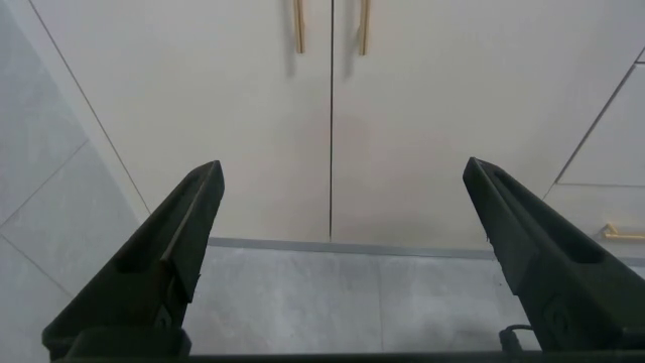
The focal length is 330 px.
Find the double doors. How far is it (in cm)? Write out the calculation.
Pixel: (423, 120)
Edges: (102, 124), (591, 124)
Span in pixels = 591 − 102 = 489 px
Real span ≈ 78.7 cm
Depth = focal length × real span / span in pixels = 330 × 78.7 / 489 = 53.1 cm
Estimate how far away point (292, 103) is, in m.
0.493
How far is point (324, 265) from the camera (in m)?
0.790
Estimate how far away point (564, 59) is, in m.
0.425
